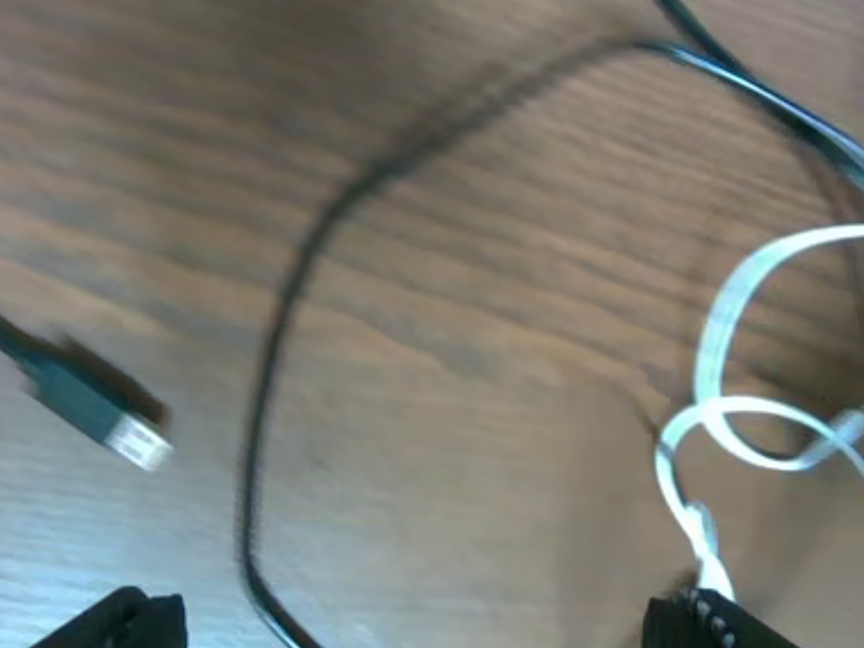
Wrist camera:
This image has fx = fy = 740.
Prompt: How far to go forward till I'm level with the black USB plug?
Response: 113 millimeters.

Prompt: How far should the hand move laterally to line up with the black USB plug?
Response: Left: 93 millimeters.

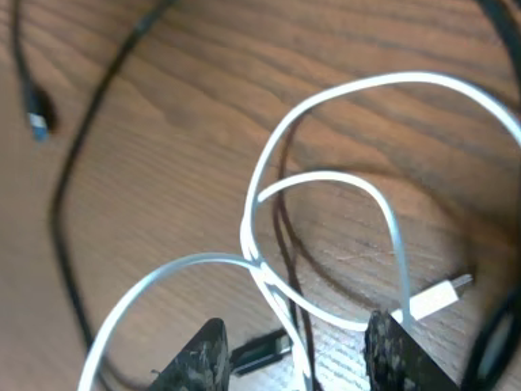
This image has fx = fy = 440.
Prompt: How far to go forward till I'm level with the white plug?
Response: 55 millimeters.

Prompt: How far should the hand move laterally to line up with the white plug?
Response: Right: 54 millimeters.

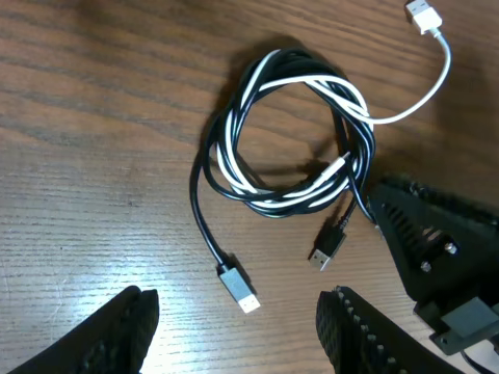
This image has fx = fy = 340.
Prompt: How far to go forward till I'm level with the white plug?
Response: 194 millimeters.

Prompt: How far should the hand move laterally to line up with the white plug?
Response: Right: 133 millimeters.

